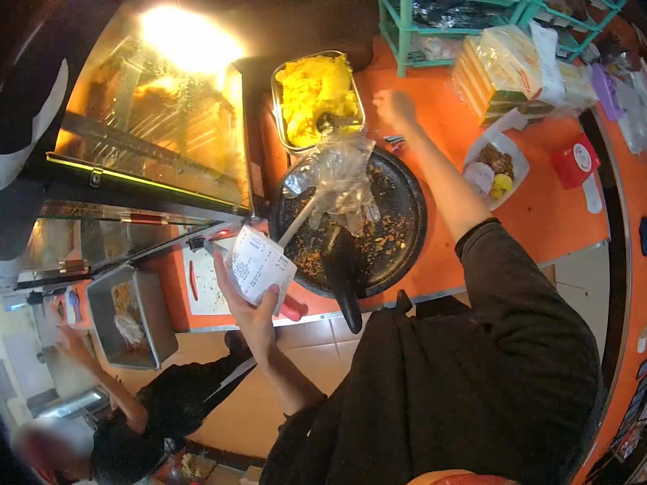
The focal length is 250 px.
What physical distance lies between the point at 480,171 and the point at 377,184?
24.5 cm

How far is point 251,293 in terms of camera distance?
1.034ft

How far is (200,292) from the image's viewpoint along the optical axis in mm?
680

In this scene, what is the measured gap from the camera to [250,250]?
1.040 feet

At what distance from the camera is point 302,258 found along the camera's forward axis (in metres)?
0.565

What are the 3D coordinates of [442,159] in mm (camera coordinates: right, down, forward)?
(182, -132, 339)

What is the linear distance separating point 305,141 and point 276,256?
0.349 m

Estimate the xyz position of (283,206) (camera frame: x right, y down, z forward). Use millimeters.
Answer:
(-92, -83, 566)

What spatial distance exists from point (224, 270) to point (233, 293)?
1.30 inches

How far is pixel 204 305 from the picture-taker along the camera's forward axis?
68.1 cm

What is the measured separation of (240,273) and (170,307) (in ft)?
1.865

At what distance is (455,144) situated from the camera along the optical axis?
52.5 cm

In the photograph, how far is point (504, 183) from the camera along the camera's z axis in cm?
47.0

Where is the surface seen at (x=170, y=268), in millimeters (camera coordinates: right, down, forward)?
(-509, 80, 707)

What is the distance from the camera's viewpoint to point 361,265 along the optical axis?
543 millimetres

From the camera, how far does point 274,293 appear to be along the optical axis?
1.059ft
